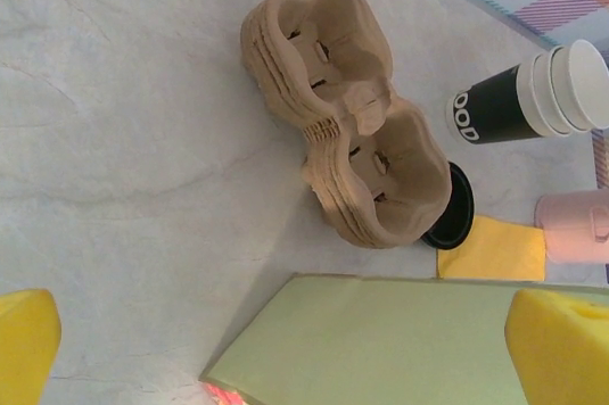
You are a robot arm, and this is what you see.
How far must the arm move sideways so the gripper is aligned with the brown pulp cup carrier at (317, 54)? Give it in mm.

32 to the right

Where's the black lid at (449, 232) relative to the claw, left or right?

right

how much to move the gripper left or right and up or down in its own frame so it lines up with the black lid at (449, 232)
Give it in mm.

173 to the right; 206 down

